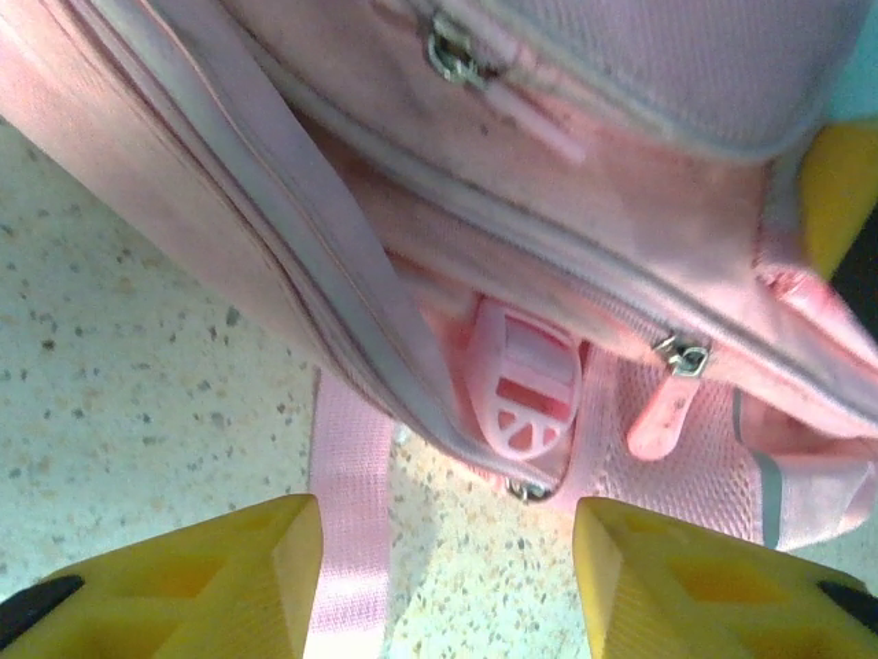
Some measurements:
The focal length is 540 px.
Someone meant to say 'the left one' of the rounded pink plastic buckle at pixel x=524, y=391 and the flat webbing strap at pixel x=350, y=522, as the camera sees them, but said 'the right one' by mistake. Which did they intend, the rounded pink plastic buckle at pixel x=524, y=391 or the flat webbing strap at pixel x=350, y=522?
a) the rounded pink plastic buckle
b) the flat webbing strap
b) the flat webbing strap
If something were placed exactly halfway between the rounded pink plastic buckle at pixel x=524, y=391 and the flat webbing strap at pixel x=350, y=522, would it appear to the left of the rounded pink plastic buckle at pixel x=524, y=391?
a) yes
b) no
a) yes
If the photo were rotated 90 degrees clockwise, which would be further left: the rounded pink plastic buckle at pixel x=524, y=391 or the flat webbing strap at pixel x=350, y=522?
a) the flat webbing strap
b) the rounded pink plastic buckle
a) the flat webbing strap
